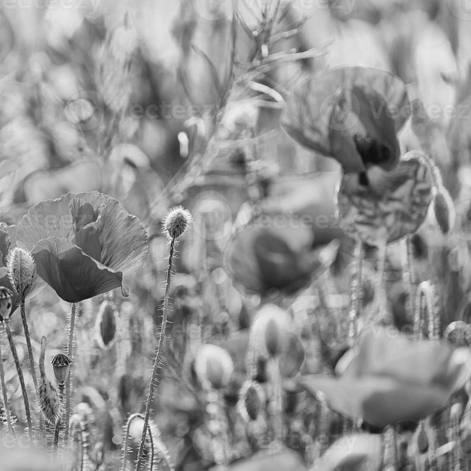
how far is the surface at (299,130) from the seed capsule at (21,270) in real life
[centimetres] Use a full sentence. The segment joining the seed capsule at (21,270) and the surface at (299,130) has a length of 23.0 centimetres.
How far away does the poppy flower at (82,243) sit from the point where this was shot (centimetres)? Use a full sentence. The poppy flower at (82,243) lies at roughly 59.9 centimetres from the camera.
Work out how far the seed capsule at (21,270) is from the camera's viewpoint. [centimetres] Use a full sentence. From the viewpoint of this photo, the seed capsule at (21,270) is 56.0 centimetres away.
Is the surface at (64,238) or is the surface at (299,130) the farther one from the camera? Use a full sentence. Of the two, the surface at (64,238) and the surface at (299,130), the farther is the surface at (299,130).
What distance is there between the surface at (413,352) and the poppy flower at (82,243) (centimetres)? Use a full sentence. The surface at (413,352) and the poppy flower at (82,243) sit about 16.1 centimetres from each other.
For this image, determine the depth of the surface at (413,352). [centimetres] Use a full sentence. The distance from the camera to the surface at (413,352) comes out to 57.8 centimetres.
